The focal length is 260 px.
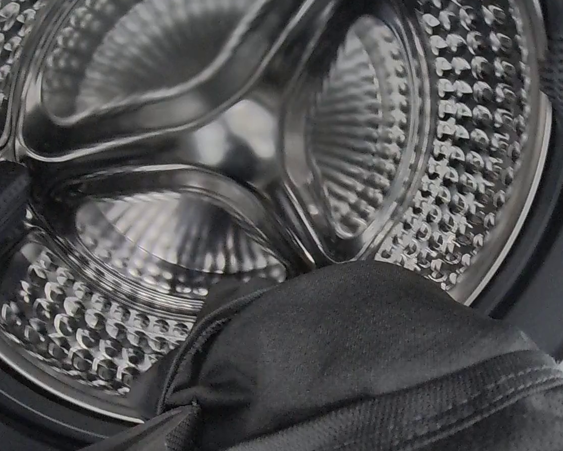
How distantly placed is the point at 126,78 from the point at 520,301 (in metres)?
0.375

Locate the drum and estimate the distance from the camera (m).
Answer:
[238, 122], 0.265 m

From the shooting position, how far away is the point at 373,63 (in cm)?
29.6

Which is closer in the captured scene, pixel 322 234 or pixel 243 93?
pixel 243 93

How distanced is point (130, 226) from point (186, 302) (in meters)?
0.123

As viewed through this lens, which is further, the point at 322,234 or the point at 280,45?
the point at 322,234

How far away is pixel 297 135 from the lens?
0.947 ft

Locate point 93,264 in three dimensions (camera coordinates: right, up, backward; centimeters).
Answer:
(-22.9, -3.8, -28.4)

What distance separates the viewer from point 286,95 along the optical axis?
0.871ft

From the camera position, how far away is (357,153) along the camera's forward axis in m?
0.342

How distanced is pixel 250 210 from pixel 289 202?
0.047 metres

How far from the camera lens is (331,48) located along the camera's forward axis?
265mm

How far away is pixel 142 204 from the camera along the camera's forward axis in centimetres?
29.0

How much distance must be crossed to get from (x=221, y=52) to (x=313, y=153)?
14.7cm

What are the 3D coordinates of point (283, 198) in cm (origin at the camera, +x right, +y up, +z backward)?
(0.2, 3.2, -31.6)

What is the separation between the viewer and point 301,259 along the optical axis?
1.227 ft

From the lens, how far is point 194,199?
0.302 meters
